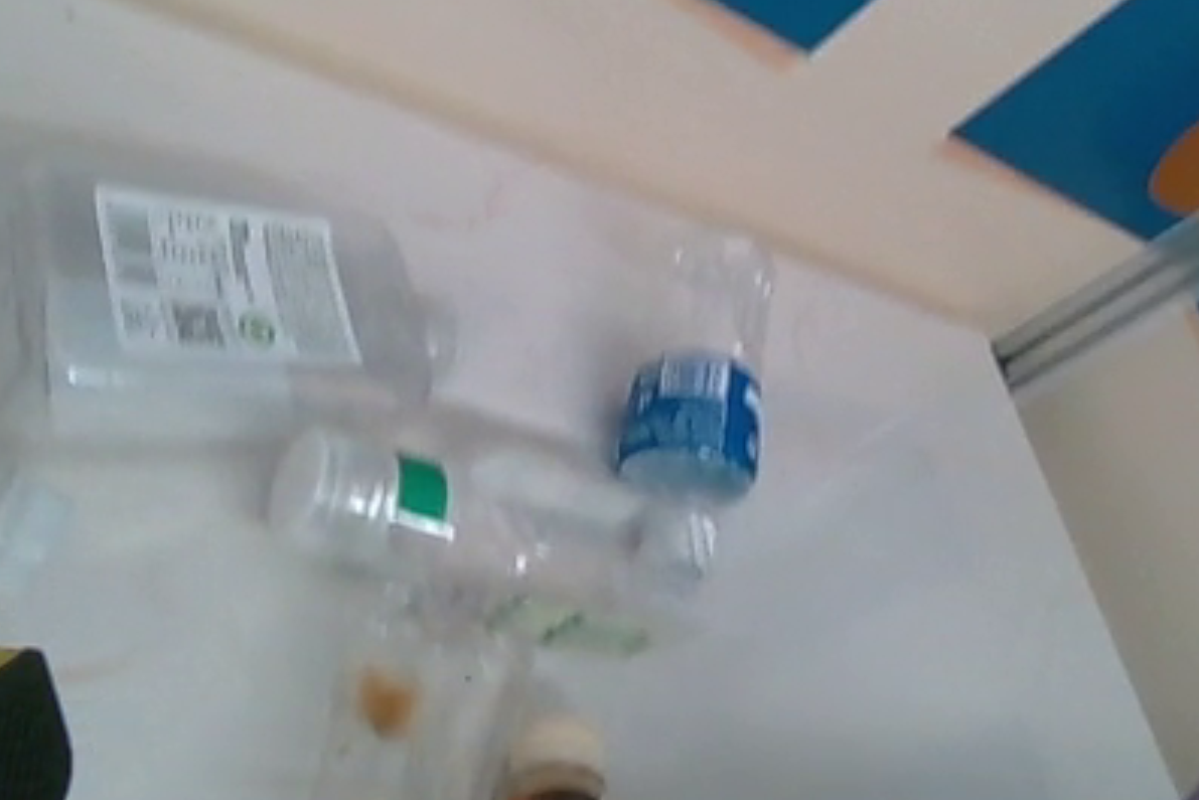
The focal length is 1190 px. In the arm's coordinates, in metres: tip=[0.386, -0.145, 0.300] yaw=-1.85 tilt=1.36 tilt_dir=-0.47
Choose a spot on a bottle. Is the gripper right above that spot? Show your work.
Bottle: pixel (693, 418)
Where the gripper would land: below the picture
Error right in the picture ≈ 0.211 m
Error up in the picture ≈ 0.289 m
Picture right, in the arm's axes = (cos(yaw), sin(yaw)) = (cos(-1.85), sin(-1.85)) = (-0.276, -0.961)
Picture up, in the arm's axes = (-sin(yaw), cos(yaw)) = (0.961, -0.276)
Move = error right · picture right + error up · picture up = 0.211 · (-0.276, -0.961) + 0.289 · (0.961, -0.276) = (0.219, -0.283) m
Goal = tip + move = (0.386, -0.145) + (0.219, -0.283) = (0.605, -0.428) m
Length of the move = √(0.219² + (-0.283)²) = 0.358 m
Lined up (within 0.02 m)? 0.358 ≥ 0.02, so no
